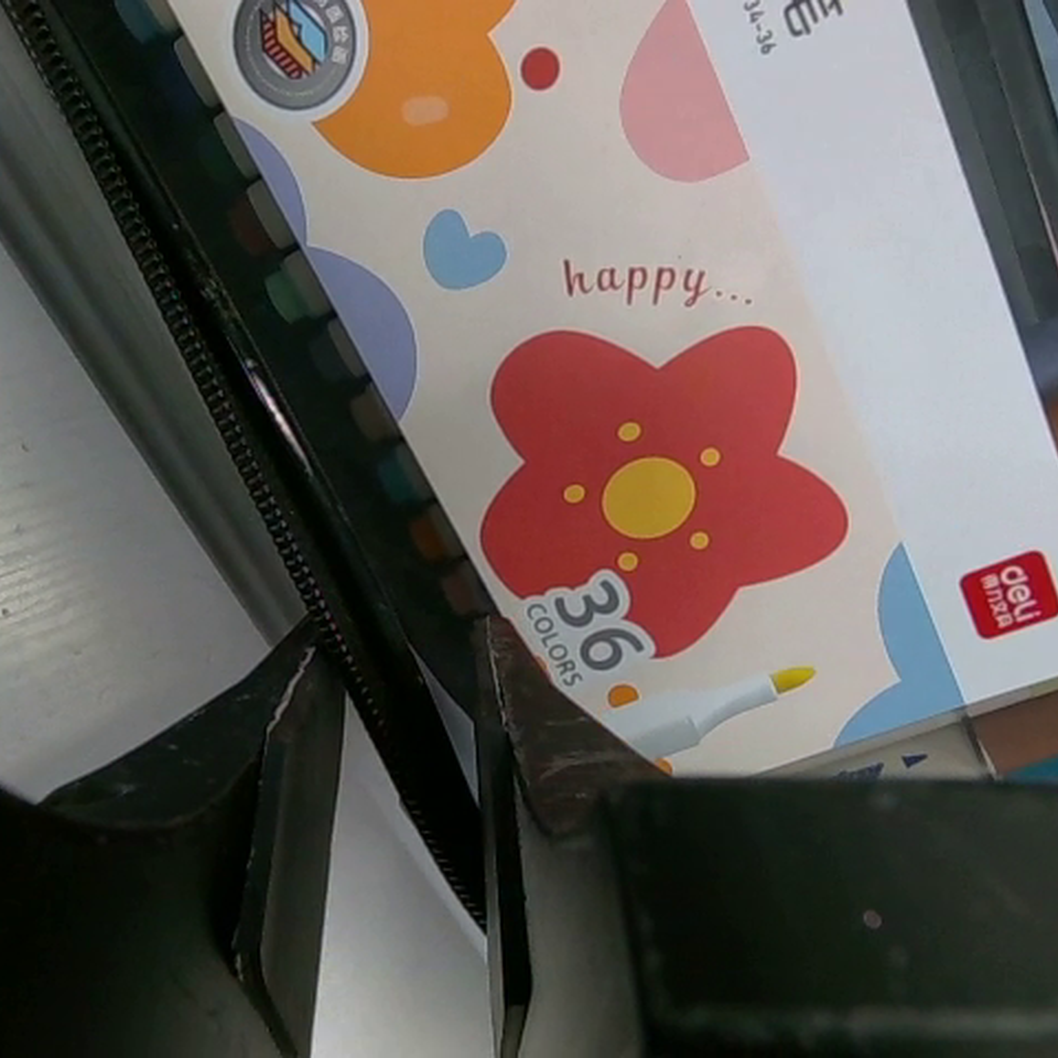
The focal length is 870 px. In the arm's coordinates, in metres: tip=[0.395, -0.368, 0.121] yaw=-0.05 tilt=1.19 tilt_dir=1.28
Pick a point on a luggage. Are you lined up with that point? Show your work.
Luggage: at (131, 265)
Where the gripper would land if lowered vertically: (408, 635)
Gap right in the picture ≈ -0.052 m
Gap up in the picture ≈ 0.055 m
Picture right, in the arm's axes = (cos(yaw), sin(yaw)) = (cos(-0.05), sin(-0.05)) = (0.999, -0.050)
Picture up, in the arm's axes = (-sin(yaw), cos(yaw)) = (0.050, 0.999)
Move = gap right × picture right + gap up × picture up = -0.052 × (0.999, -0.050) + 0.055 × (0.050, 0.999) = (-0.049, 0.058) m
Target = tip + move = (0.395, -0.368) + (-0.049, 0.058) = (0.346, -0.310) m
Length of the move = √((-0.049)² + 0.058²) = 0.076 m
Lined up (within 0.02 m)? 0.076 ≥ 0.02, so no
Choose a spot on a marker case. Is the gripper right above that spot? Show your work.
Marker case: at (684, 441)
Where the gripper would land if lowered vertically: (408, 635)
Gap right in the picture ≈ 0.042 m
Gap up in the picture ≈ 0.036 m
Picture right, in the arm's axes = (cos(yaw), sin(yaw)) = (cos(-0.05), sin(-0.05)) = (0.999, -0.050)
Picture up, in the arm's axes = (-sin(yaw), cos(yaw)) = (0.050, 0.999)
Move = gap right × picture right + gap up × picture up = 0.042 × (0.999, -0.050) + 0.036 × (0.050, 0.999) = (0.044, 0.034) m
Target = tip + move = (0.395, -0.368) + (0.044, 0.034) = (0.439, -0.334) m
Length of the move = √(0.044² + 0.034²) = 0.056 m
Lined up (within 0.02 m)? 0.056 ≥ 0.02, so no
